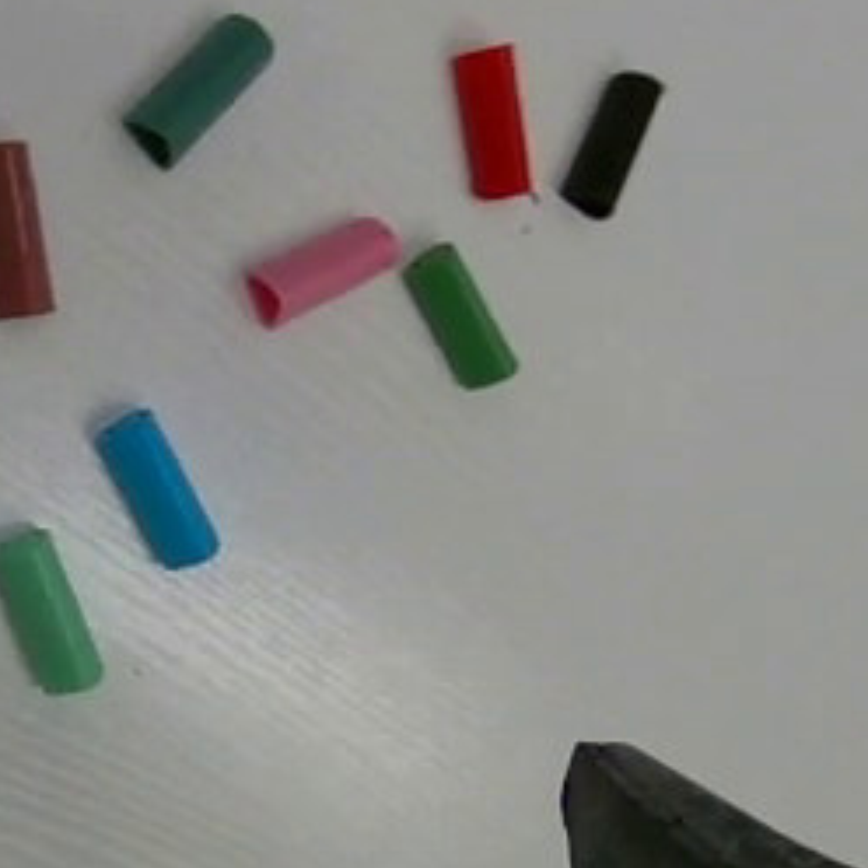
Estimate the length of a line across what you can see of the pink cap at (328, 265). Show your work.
Real size ≈ 3.1 cm
Edge pixels: (252, 304), (390, 235)
Apparent size = √((390 − 252)² + (304 − 235)²) = 154 px
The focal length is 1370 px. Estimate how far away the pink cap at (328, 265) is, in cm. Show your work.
Distance = focal length × real size / apparent size = 1370 × 3.1 / 154 = 27.6 cm
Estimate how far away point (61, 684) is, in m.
0.261
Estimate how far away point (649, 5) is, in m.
0.303
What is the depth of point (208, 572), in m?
0.277
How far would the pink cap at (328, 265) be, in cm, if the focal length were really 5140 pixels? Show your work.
Distance = focal length × real size / apparent size = 5140 × 3.1 / 154 = 103.5 cm
